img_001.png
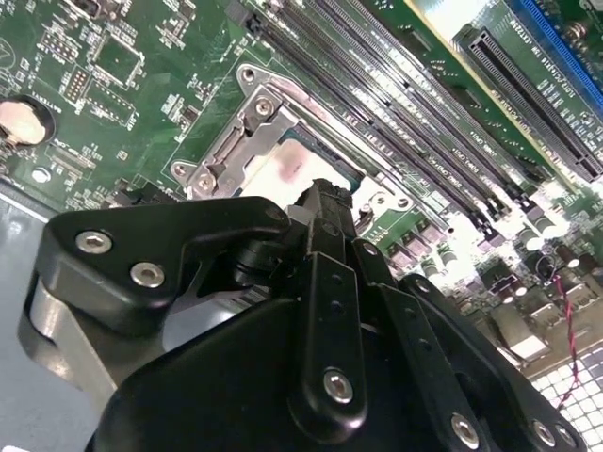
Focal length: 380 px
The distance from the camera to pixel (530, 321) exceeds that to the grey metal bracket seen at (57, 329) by 13.5 cm.
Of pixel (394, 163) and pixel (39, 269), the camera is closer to pixel (39, 269).
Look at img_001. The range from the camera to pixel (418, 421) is 6.7 cm.
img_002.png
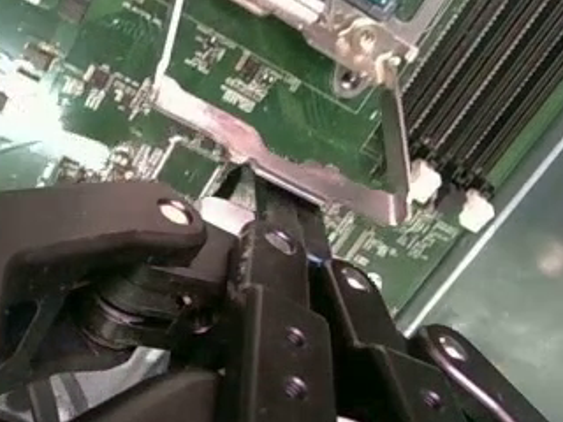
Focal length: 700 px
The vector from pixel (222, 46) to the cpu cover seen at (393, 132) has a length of 5.4 cm.
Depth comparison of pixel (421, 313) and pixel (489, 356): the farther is pixel (421, 313).
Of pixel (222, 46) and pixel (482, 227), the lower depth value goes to pixel (222, 46).
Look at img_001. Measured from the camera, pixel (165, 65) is 15.4 cm away.
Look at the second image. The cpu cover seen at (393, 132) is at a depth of 20.2 cm.
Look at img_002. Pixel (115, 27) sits 17.9 cm from the camera.
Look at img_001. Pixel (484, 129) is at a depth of 16.0 cm.
